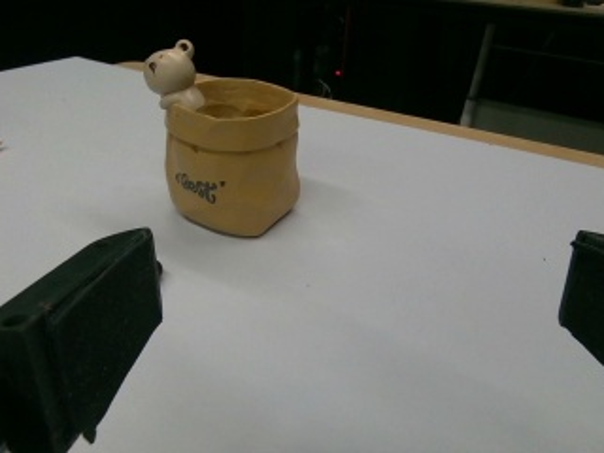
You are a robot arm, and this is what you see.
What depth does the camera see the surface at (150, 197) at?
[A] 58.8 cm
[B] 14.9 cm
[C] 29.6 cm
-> [C]
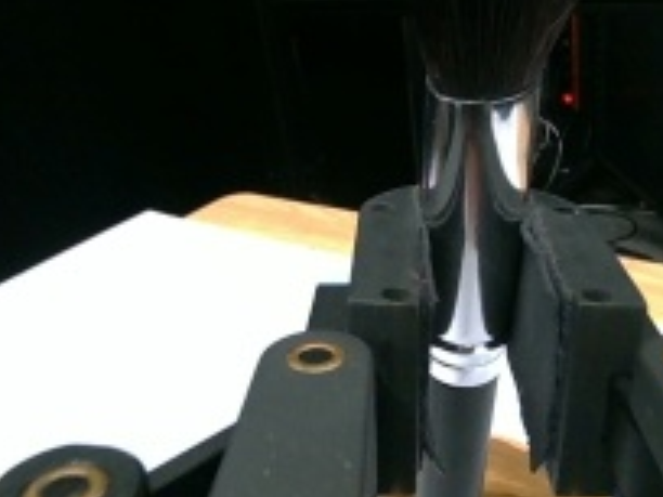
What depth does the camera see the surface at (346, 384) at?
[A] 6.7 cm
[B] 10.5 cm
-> [A]
